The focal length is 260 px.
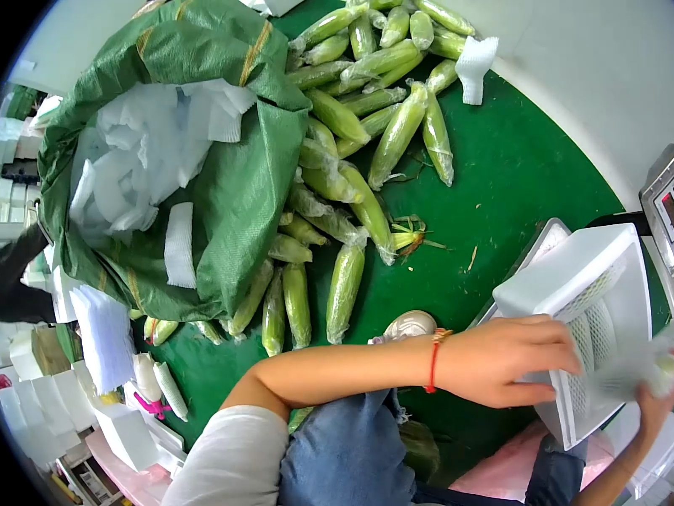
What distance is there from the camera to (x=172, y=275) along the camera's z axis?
0.496 metres

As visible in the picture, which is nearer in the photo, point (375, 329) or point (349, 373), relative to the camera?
point (349, 373)

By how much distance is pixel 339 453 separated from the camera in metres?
0.160

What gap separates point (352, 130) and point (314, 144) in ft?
0.279

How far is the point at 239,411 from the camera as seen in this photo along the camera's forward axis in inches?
7.80

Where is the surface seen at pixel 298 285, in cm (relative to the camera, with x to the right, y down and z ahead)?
(-8.4, 6.9, 56.1)

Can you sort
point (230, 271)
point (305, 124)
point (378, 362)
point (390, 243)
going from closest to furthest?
point (378, 362)
point (305, 124)
point (230, 271)
point (390, 243)

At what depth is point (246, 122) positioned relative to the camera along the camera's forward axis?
1.504ft

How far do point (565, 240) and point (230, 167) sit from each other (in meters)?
0.714

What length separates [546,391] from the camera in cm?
13.7

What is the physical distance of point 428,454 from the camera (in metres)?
0.389

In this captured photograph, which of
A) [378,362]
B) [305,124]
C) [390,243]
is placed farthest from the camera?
[390,243]

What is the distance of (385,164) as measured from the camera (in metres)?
0.519

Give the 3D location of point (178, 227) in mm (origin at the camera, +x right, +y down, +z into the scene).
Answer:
(-373, -58, 526)

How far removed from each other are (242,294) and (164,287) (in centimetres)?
20.2

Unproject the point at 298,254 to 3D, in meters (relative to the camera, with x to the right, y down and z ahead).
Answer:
(-0.078, 0.004, 0.520)

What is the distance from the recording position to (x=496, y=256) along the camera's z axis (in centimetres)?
50.5

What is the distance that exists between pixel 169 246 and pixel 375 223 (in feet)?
1.535

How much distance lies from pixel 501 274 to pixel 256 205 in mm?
524

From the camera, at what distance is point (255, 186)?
39.2 cm

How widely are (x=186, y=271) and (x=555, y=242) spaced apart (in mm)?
785

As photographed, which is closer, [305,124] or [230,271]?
[305,124]
